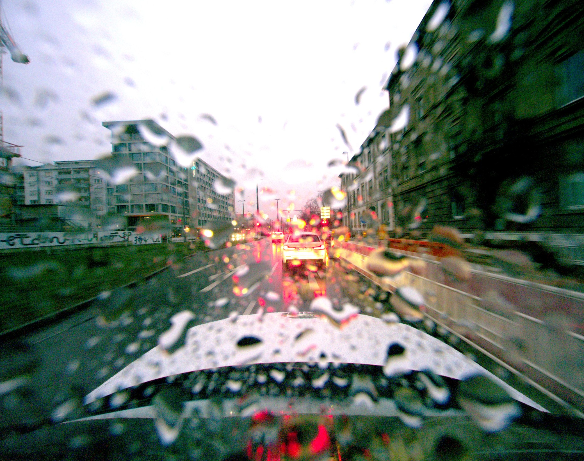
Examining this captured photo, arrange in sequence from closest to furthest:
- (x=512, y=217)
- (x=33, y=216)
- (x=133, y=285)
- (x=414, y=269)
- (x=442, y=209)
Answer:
(x=414, y=269)
(x=133, y=285)
(x=512, y=217)
(x=442, y=209)
(x=33, y=216)

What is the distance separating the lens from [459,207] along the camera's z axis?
526 inches

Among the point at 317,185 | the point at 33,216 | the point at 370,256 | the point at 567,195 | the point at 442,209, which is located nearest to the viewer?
the point at 370,256

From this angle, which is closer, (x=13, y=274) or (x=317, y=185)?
(x=13, y=274)

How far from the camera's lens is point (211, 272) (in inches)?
320

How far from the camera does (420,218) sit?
1698cm

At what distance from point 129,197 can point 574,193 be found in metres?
83.7

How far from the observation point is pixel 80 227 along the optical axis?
1931 inches

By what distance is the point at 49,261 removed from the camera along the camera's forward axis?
638 inches

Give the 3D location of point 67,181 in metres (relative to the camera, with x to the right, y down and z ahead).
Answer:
(-75.38, -15.55, 72.04)

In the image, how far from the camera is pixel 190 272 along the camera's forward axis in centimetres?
822

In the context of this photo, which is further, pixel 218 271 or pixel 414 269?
pixel 218 271

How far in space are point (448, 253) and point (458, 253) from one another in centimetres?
17

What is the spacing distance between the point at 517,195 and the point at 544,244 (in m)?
8.48

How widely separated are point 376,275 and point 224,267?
247 inches

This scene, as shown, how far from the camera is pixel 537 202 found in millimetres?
8443

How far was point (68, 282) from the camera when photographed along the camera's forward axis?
670 centimetres

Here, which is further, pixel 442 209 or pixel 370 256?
pixel 442 209

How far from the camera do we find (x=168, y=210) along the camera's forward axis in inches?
2744

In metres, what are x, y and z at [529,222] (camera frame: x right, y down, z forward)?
(9.80, -0.26, 9.17)

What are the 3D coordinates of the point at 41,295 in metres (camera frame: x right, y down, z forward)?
(-6.27, 1.60, 5.38)

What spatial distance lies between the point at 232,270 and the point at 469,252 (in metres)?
7.40

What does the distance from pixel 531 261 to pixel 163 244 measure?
4298 centimetres
